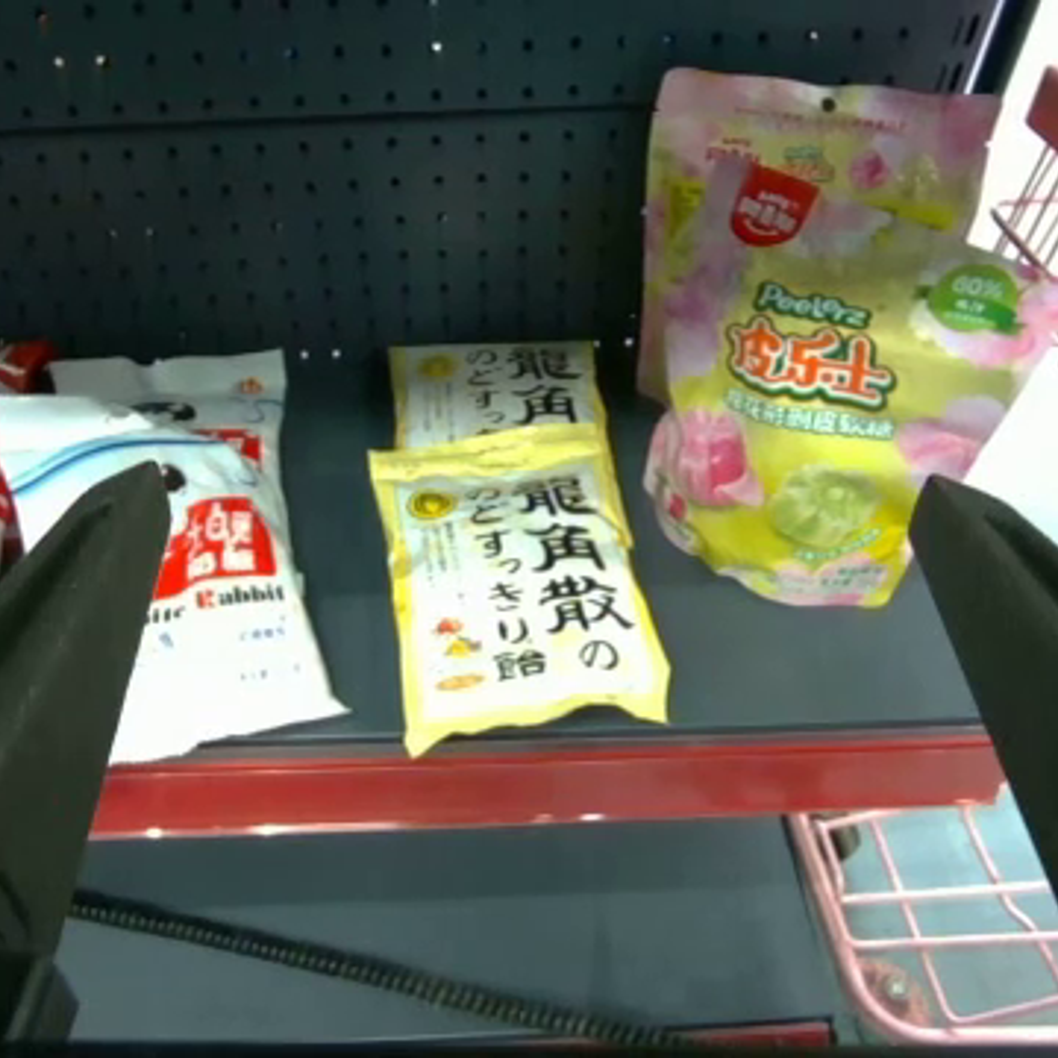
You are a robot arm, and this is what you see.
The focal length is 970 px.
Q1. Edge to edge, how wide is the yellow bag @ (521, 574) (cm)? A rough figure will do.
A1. 11 centimetres

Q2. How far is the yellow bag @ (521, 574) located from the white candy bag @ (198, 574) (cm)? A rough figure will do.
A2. 15 centimetres

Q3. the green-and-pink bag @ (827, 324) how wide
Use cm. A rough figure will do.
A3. 14 centimetres

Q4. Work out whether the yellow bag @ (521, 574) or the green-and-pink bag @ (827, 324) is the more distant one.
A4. The yellow bag

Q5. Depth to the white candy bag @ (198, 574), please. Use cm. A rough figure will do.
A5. 43 centimetres

